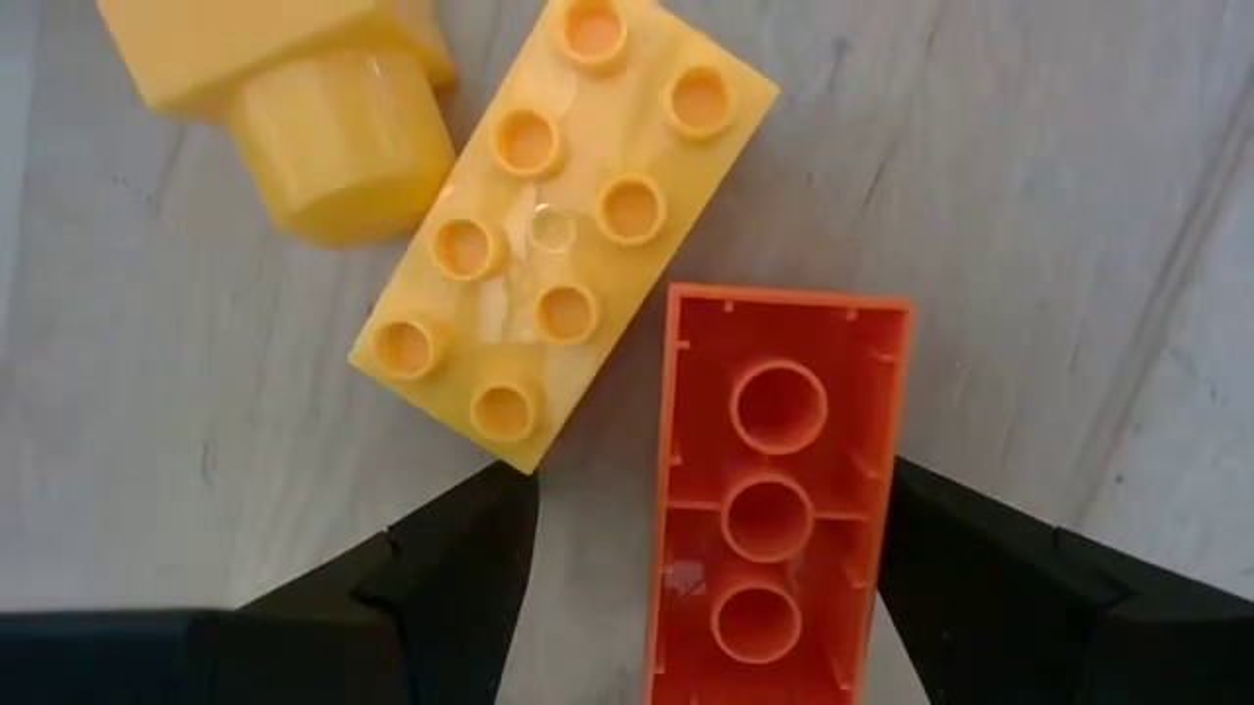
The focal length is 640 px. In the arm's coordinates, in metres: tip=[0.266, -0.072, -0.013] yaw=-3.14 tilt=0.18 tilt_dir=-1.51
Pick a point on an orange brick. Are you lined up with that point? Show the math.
Orange brick: at (774, 492)
Where the gripper would land: (690, 469)
Offset right in the image: about 0.010 m
Offset up in the image: about 0.004 m
Image right, in the arm's axes = (cos(yaw), sin(yaw)) = (cos(-3.14), sin(-3.14)) = (-1.000, -0.002)
Image up, in the arm's axes = (-sin(yaw), cos(yaw)) = (0.002, -1.000)
Move = offset right * image right + offset up * image up = 0.010 * (-1.000, -0.002) + 0.004 * (0.002, -1.000) = (-0.010, -0.004) m
New position = tip + move = (0.266, -0.072) + (-0.010, -0.004) = (0.256, -0.076) m
Distance to move = sqrt((-0.010)^2 + (-0.004)^2) = 0.011 m
Lined up (within 0.02 m)? 0.011 < 0.02, so yes
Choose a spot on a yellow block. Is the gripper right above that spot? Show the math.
Yellow block: at (316, 98)
Where the gripper would land: (690, 469)
Offset right in the image: about -0.046 m
Offset up in the image: about 0.054 m
Image right, in the arm's axes = (cos(yaw), sin(yaw)) = (cos(-3.14), sin(-3.14)) = (-1.000, -0.002)
Image up, in the arm's axes = (-sin(yaw), cos(yaw)) = (0.002, -1.000)
Move = offset right * image right + offset up * image up = -0.046 * (-1.000, -0.002) + 0.054 * (0.002, -1.000) = (0.046, -0.054) m
New position = tip + move = (0.266, -0.072) + (0.046, -0.054) = (0.312, -0.126) m
Distance to move = sqrt(0.046^2 + (-0.054)^2) = 0.071 m
Lined up (within 0.02 m)? 0.071 >= 0.02, so no
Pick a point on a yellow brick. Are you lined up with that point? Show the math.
Yellow brick: at (559, 218)
Where the gripper would land: (690, 469)
Offset right in the image: about -0.019 m
Offset up in the image: about 0.041 m
Image right, in the arm's axes = (cos(yaw), sin(yaw)) = (cos(-3.14), sin(-3.14)) = (-1.000, -0.002)
Image up, in the arm's axes = (-sin(yaw), cos(yaw)) = (0.002, -1.000)
Move = offset right * image right + offset up * image up = -0.019 * (-1.000, -0.002) + 0.041 * (0.002, -1.000) = (0.019, -0.041) m
New position = tip + move = (0.266, -0.072) + (0.019, -0.041) = (0.285, -0.113) m
Distance to move = sqrt(0.019^2 + (-0.041)^2) = 0.045 m
Lined up (within 0.02 m)? 0.045 >= 0.02, so no
